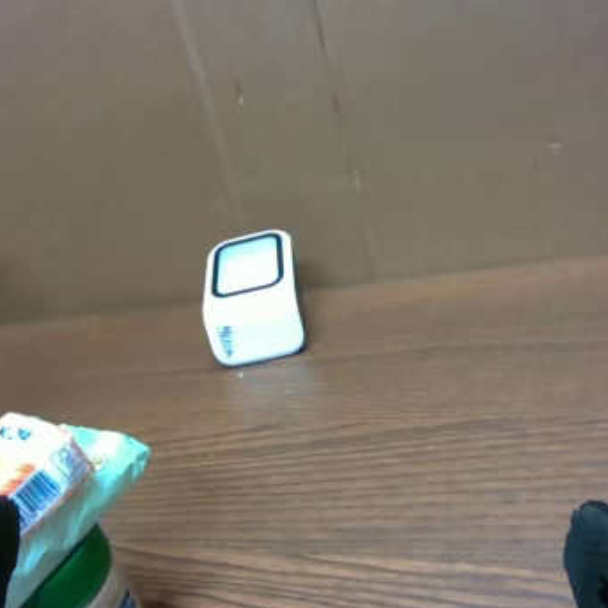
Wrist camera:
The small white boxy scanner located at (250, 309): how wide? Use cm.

8.9 centimetres

